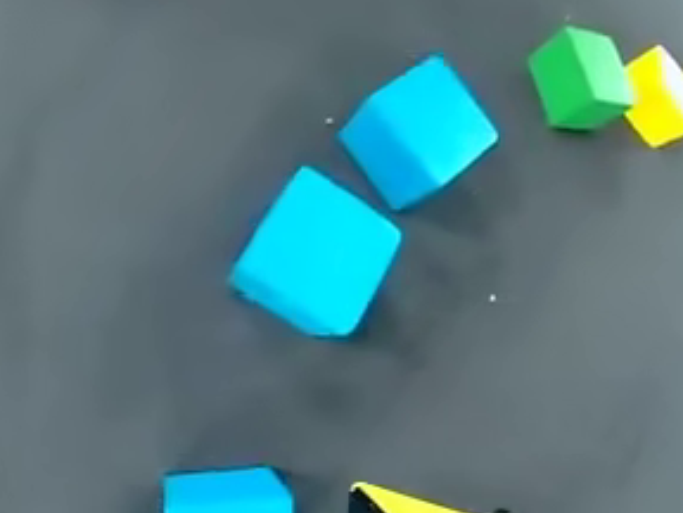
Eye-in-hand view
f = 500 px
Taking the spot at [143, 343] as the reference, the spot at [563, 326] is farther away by 4.8cm.
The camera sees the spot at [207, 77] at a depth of 14.6cm.
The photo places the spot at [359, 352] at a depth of 14.7cm.
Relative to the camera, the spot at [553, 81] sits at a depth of 17.9cm.
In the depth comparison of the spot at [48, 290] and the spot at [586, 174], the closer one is the spot at [48, 290].
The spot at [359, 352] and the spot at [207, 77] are 9.5cm apart.
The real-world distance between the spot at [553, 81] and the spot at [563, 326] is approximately 9.1cm.
